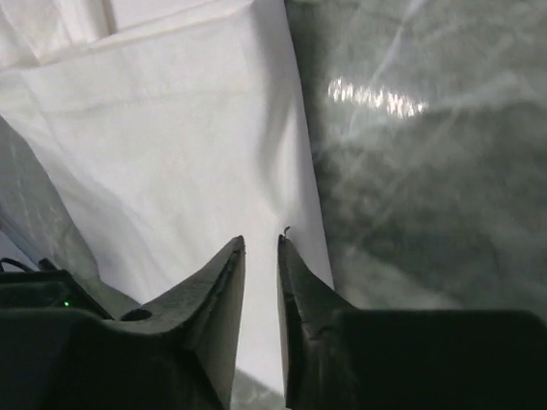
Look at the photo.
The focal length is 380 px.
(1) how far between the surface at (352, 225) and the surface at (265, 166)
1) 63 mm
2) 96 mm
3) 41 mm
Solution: 3) 41 mm
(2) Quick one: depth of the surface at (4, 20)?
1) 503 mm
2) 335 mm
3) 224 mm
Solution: 3) 224 mm
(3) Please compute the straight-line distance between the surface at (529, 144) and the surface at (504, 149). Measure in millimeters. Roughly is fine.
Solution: 6 mm
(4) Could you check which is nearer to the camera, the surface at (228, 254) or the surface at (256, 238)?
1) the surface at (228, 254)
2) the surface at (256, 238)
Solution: 1) the surface at (228, 254)
